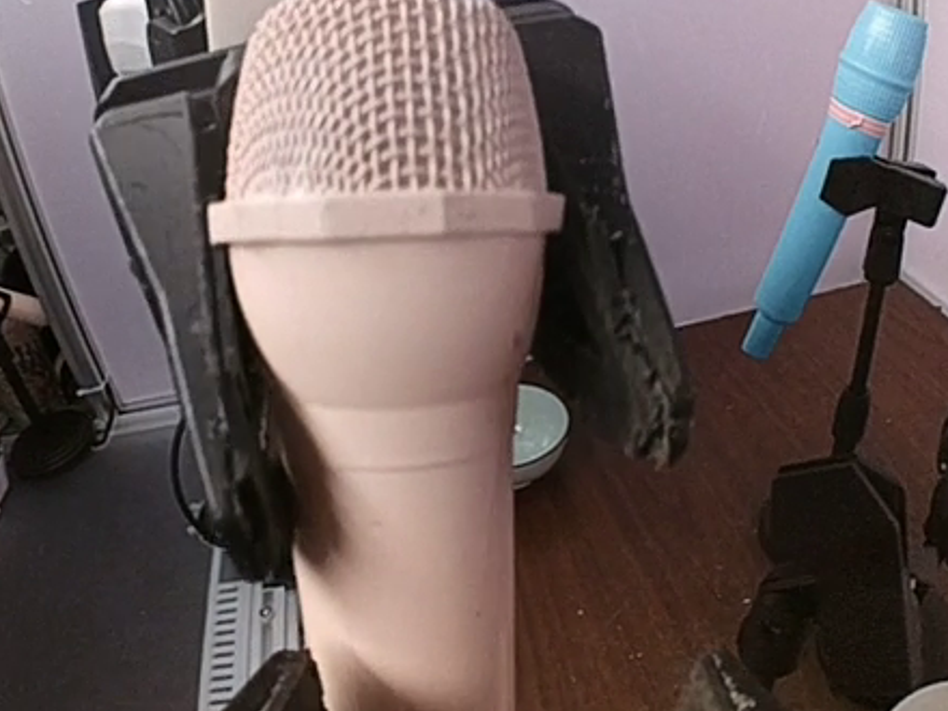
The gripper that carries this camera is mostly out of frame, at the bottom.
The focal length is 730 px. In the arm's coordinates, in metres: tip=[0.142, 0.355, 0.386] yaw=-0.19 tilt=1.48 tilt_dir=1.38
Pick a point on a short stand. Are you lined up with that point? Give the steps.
Short stand: at (832, 526)
Where the gripper would land if it went straight down: (500, 697)
Offset right in the picture ≈ 0.083 m
Offset up in the picture ≈ 0.063 m
Picture right, in the arm's axes = (cos(yaw), sin(yaw)) = (cos(-0.19), sin(-0.19)) = (0.982, -0.189)
Picture up, in the arm's axes = (-sin(yaw), cos(yaw)) = (0.189, 0.982)
Move = offset right × picture right + offset up × picture up = 0.083 × (0.982, -0.189) + 0.063 × (0.189, 0.982) = (0.093, 0.046) m
Goal = tip + move = (0.142, 0.355) + (0.093, 0.046) = (0.235, 0.401) m
Length of the move = √(0.093² + 0.046²) = 0.104 m
Lined up (within 0.02 m)? 0.104 ≥ 0.02, so no
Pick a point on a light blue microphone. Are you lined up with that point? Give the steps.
Light blue microphone: at (886, 52)
Where the gripper would land if it went straight down: (500, 697)
Offset right in the picture ≈ 0.210 m
Offset up in the picture ≈ 0.291 m
Picture right, in the arm's axes = (cos(yaw), sin(yaw)) = (cos(-0.19), sin(-0.19)) = (0.982, -0.189)
Picture up, in the arm's axes = (-sin(yaw), cos(yaw)) = (0.189, 0.982)
Move = offset right × picture right + offset up × picture up = 0.210 × (0.982, -0.189) + 0.291 × (0.189, 0.982) = (0.261, 0.246) m
Goal = tip + move = (0.142, 0.355) + (0.261, 0.246) = (0.403, 0.601) m
Length of the move = √(0.261² + 0.246²) = 0.359 m
Lined up (within 0.02 m)? 0.359 ≥ 0.02, so no
